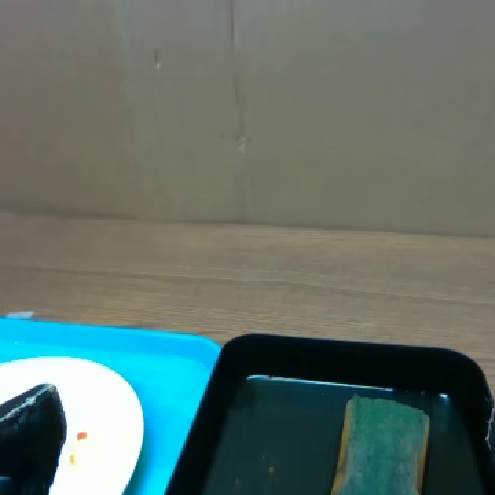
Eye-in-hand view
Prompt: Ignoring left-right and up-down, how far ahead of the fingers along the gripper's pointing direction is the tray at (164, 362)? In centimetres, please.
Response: 23.2

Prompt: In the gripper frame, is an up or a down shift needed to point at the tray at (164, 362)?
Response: down

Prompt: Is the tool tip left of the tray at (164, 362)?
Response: no

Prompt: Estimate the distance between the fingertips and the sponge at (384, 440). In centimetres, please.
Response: 20.4

